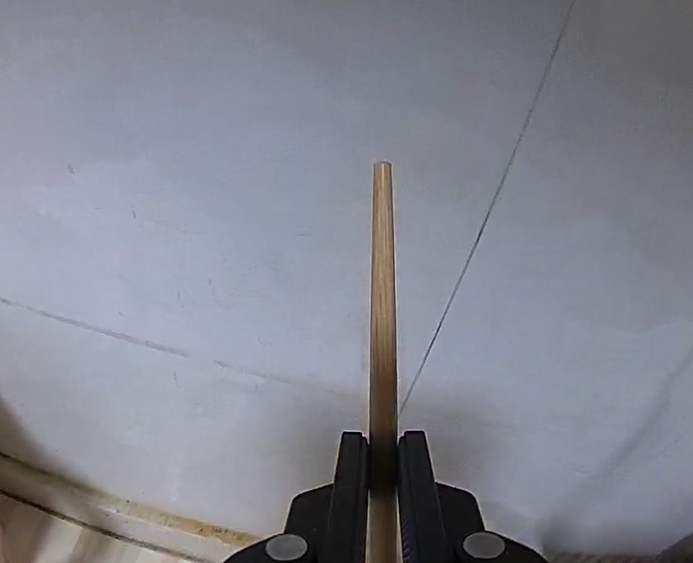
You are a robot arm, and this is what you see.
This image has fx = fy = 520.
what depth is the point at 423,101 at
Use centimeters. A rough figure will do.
19 cm

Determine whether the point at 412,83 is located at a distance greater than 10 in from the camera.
no

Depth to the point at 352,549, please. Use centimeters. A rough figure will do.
8 cm

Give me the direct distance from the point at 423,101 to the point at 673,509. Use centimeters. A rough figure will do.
37 cm

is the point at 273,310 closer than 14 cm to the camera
no

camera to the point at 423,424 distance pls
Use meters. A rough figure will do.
0.28 m

